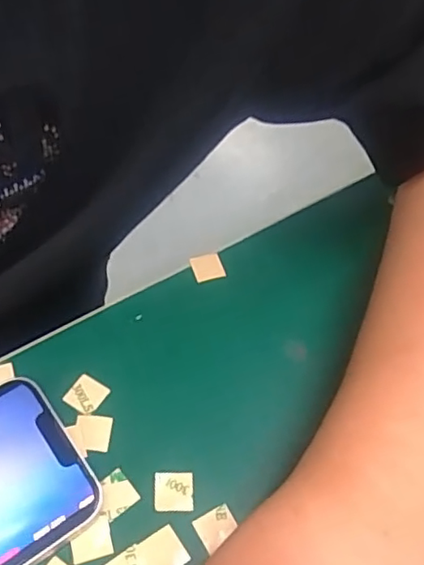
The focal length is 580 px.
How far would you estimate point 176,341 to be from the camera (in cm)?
27.5

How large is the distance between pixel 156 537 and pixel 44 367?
9.1 centimetres

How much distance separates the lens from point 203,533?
0.221 meters

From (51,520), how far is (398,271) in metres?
0.173

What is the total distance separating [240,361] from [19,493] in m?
0.111

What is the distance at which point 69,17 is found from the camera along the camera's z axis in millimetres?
180

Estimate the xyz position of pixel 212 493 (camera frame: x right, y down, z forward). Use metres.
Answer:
(0.000, 0.085, 0.231)

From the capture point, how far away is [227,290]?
0.292 metres

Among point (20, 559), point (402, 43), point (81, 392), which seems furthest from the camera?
point (81, 392)

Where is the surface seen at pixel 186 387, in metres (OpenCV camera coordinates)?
(-0.012, 0.047, 0.261)

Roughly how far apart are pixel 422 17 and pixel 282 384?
0.156 meters

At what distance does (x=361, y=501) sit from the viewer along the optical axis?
0.570 ft

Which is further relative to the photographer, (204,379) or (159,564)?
(204,379)

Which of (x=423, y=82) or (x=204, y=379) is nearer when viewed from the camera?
(x=423, y=82)

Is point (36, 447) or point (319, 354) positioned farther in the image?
point (319, 354)

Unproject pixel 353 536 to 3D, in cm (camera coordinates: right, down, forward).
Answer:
(4.1, 7.3, 16.7)

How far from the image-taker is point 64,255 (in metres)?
0.271

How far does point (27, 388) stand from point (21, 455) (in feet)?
0.095

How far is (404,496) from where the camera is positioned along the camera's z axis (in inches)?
6.91

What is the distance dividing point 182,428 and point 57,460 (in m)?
0.054

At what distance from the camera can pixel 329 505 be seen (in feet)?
0.566

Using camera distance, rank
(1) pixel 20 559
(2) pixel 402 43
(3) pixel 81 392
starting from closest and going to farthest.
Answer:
(1) pixel 20 559 → (2) pixel 402 43 → (3) pixel 81 392

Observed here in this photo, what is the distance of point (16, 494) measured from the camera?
216mm
